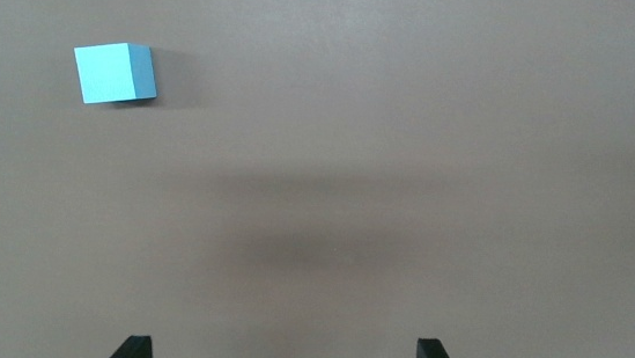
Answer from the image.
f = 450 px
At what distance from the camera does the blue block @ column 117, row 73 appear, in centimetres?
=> I'd say 48.4 cm.
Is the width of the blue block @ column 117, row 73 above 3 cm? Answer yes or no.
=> Yes.
